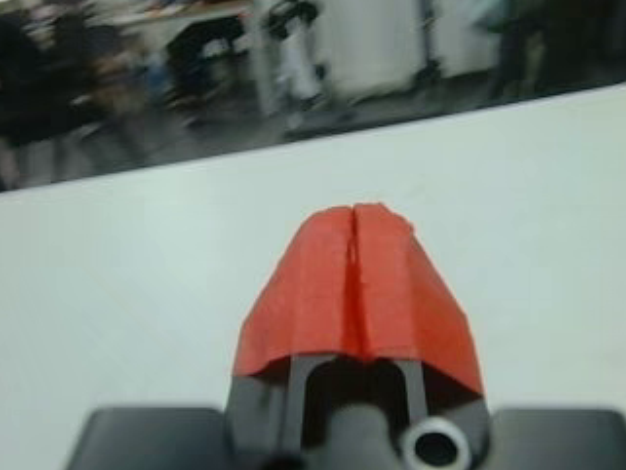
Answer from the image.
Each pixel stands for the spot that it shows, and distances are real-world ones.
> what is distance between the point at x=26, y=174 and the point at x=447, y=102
Around 5.6 feet, point to point.
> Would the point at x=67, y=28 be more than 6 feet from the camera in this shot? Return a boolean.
true
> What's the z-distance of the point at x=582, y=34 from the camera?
It's roughly 5.2 feet from the lens.
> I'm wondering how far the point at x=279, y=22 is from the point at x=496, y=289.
I get 7.4 feet.
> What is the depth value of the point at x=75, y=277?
Looks like 1.5 feet.
